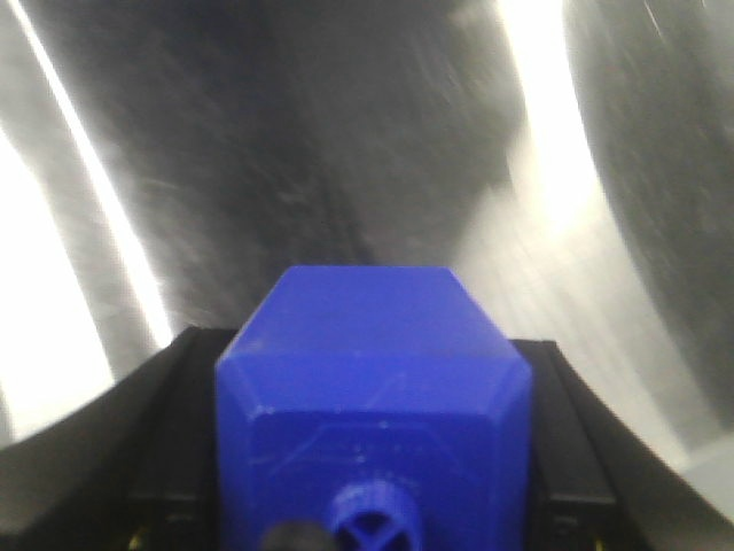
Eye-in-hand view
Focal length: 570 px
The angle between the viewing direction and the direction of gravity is 14°.
